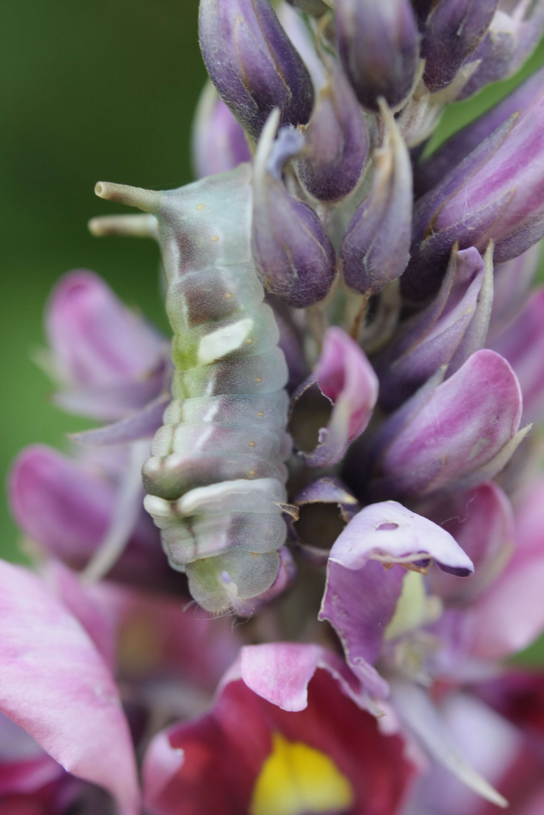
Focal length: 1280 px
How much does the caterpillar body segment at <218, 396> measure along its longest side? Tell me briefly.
Around 21 millimetres, longest side.
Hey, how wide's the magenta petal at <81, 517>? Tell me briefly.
Looks like 6 millimetres.
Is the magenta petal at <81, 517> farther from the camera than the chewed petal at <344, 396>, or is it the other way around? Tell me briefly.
The magenta petal is the farther one.
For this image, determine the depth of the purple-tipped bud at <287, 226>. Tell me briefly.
Around 59 millimetres.
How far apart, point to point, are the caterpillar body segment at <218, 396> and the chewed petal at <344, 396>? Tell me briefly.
Around 7 millimetres, point to point.
